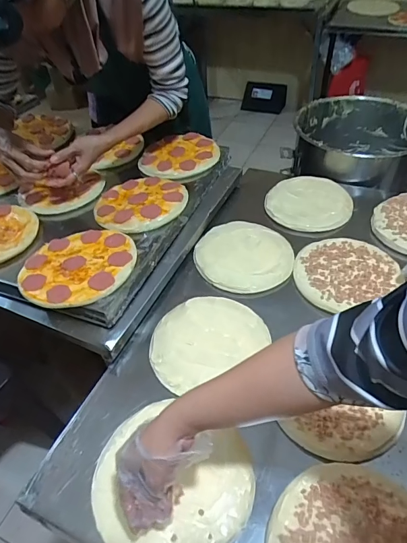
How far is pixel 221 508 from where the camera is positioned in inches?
18.16

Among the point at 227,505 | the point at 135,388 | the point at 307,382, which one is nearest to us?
the point at 307,382

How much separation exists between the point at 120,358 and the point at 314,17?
2248 millimetres

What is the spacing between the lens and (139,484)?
406mm

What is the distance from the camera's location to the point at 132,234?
74.7 cm

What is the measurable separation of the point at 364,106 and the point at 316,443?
40.47 inches

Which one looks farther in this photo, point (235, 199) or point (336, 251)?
point (235, 199)

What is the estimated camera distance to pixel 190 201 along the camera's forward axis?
833mm

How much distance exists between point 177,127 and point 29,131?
0.420 m

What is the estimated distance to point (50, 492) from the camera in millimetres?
498

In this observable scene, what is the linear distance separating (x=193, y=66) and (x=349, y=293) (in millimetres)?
759

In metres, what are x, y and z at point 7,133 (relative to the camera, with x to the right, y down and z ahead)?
(-0.392, -0.276, 0.754)

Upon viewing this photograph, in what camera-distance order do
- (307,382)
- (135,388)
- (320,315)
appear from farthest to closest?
(320,315) → (135,388) → (307,382)

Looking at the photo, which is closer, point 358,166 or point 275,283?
point 275,283

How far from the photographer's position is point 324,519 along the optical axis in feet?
1.476

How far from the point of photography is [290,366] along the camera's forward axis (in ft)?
1.183

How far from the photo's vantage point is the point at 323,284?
72.3 centimetres

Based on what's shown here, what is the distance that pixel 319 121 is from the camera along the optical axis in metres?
1.187

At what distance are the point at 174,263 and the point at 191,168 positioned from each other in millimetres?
272

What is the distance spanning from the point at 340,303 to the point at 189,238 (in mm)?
322

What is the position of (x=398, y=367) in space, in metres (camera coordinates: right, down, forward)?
(0.154, 0.076, 0.297)

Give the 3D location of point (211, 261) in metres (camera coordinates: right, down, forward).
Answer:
(0.017, -0.020, 0.763)

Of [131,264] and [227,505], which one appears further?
[131,264]
